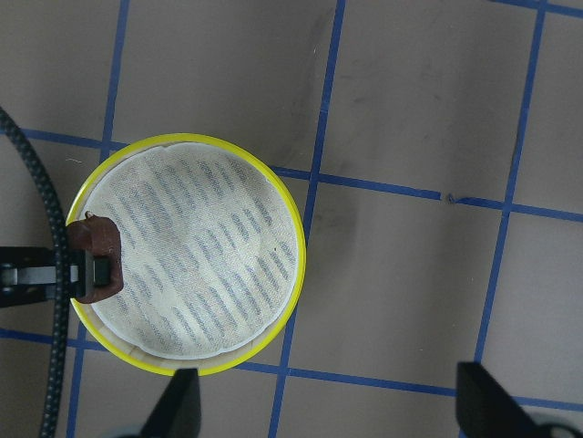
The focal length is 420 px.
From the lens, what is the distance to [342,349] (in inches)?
20.21

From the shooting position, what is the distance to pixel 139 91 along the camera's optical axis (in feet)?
1.577

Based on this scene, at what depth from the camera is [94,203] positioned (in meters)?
0.386

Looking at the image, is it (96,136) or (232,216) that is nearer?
(232,216)

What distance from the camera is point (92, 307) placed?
1.282 feet

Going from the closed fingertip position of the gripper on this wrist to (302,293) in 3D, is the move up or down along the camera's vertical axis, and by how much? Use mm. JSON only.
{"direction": "down", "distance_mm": 33}

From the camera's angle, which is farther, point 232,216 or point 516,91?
point 516,91

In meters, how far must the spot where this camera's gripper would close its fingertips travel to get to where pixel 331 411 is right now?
0.404

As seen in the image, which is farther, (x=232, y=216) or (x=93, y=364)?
(x=93, y=364)

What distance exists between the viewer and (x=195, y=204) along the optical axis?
0.408 m

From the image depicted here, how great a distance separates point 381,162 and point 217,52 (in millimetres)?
228

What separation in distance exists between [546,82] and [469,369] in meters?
0.479

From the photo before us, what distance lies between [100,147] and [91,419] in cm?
32.7

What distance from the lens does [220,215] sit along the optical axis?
16.11 inches

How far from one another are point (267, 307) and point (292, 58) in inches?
11.05

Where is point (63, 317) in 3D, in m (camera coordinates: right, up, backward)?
(-0.147, -0.063, -0.264)

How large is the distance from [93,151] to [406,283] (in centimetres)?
40.0

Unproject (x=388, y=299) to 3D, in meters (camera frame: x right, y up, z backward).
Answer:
(0.111, -0.101, -0.511)

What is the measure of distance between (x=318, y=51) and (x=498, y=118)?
22.7cm

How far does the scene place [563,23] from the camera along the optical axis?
0.492 metres

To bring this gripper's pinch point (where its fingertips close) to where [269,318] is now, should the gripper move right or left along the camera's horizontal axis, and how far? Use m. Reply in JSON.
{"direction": "left", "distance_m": 0.038}

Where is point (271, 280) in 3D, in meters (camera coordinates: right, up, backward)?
(-0.026, -0.063, -0.415)

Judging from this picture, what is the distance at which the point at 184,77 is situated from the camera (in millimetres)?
481

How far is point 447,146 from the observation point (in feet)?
1.636

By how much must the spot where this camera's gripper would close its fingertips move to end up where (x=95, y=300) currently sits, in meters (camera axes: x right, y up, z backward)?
(-0.160, -0.002, -0.152)
